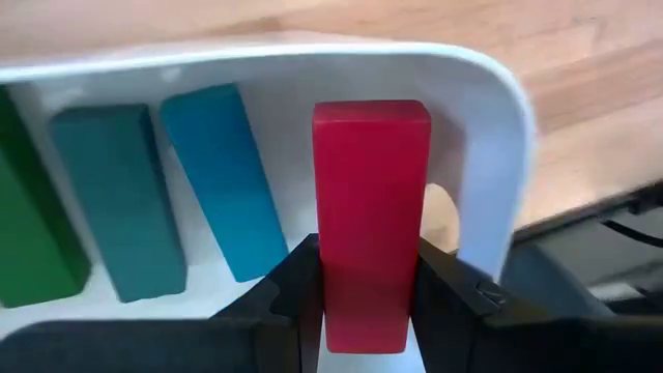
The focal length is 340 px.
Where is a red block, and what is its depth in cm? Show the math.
Position in the image: (370, 217)
Endpoints: (318, 226), (420, 226)
Size in the image = 420 - 318 = 102 px
Actual size ≈ 2.4 cm
Depth = focal length · actual size / size in the image = 340 · 2.4 / 102 = 8.0 cm
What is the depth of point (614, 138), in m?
0.185
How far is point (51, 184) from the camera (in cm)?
10.9
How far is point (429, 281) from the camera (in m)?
0.082
